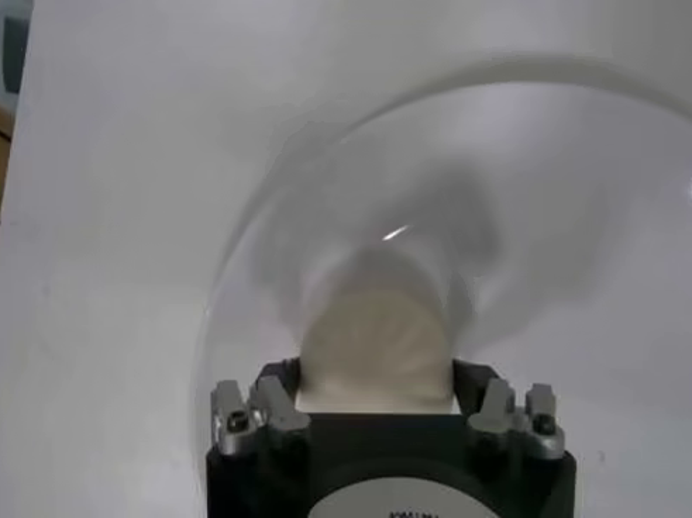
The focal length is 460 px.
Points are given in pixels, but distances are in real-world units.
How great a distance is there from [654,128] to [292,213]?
175 mm

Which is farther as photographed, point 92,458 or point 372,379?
point 92,458

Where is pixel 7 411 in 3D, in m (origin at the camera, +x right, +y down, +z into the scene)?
(-0.197, 0.089, 0.269)

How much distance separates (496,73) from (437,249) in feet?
0.313

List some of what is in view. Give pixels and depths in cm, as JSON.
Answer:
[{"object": "baozi", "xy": [377, 345], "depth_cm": 22.4}, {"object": "plate", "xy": [601, 211], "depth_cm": 22.5}]

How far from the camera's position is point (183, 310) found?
0.257 meters

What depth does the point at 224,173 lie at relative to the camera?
0.251 metres

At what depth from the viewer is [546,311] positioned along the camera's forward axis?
235 millimetres

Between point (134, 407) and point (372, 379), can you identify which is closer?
point (372, 379)

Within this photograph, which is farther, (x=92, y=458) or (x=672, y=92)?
(x=92, y=458)

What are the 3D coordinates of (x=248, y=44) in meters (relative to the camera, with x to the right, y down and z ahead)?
(-0.052, -0.115, 0.247)

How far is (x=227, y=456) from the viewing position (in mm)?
145

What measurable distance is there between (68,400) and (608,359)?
297 millimetres

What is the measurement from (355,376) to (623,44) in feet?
0.698

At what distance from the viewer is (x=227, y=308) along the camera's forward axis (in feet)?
0.763

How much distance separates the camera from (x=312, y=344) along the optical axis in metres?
0.227

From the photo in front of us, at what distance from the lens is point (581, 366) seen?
0.235 meters

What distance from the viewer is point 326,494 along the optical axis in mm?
128
